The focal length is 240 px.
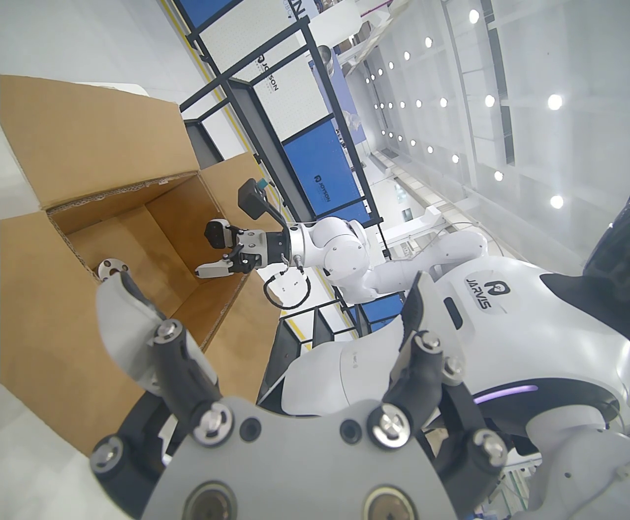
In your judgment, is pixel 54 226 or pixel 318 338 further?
pixel 318 338

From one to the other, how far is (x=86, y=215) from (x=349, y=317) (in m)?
3.84

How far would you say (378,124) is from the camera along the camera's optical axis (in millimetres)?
6359

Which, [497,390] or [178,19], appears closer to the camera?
[497,390]

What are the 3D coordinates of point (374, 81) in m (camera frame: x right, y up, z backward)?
(1.881, 4.663, -5.827)

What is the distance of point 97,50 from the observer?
1229 millimetres

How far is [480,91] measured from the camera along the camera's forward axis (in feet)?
13.05

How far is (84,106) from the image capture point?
0.24 metres

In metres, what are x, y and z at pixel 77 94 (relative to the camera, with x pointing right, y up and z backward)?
(-0.244, 0.185, -0.232)

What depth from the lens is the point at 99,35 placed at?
4.154 ft

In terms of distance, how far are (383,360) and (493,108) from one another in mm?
5661

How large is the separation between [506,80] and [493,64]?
1.157ft

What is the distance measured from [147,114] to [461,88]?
6.04 metres

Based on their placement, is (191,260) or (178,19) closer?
(191,260)

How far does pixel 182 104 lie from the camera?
890mm

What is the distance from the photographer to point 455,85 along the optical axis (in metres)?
4.33

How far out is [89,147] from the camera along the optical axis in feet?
0.80

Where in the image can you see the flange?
(112, 268)

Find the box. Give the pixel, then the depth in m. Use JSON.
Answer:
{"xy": [99, 148], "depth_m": 0.255}
